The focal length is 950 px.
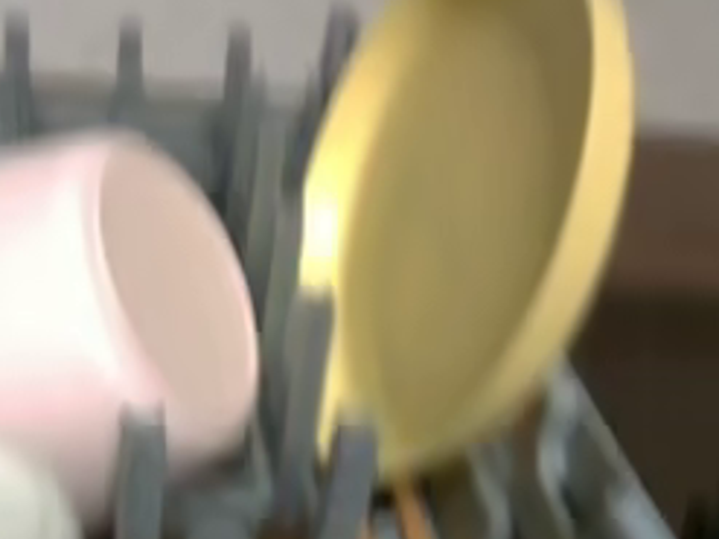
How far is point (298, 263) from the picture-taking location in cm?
33.2

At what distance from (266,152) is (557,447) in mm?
170

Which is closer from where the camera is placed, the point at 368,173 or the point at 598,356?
the point at 368,173

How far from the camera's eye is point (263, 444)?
0.336m

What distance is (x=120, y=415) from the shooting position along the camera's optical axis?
234mm

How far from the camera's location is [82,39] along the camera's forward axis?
1.876 ft

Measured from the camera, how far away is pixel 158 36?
1.902 ft

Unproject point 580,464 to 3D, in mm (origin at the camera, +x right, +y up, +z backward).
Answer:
(54, -49, -249)

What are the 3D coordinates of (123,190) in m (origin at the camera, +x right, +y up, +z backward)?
(-0.067, 0.022, -0.261)

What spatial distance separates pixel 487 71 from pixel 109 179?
0.453 feet

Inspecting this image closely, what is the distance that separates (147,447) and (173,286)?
55 mm

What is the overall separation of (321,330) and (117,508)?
8.0 centimetres

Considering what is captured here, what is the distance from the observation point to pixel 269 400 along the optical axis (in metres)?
0.353

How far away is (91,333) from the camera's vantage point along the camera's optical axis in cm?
23.1

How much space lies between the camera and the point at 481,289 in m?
0.300

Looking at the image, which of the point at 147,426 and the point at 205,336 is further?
the point at 205,336

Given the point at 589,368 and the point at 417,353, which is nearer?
the point at 417,353

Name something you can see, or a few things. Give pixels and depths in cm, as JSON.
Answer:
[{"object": "plate", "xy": [464, 187], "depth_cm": 32.5}]
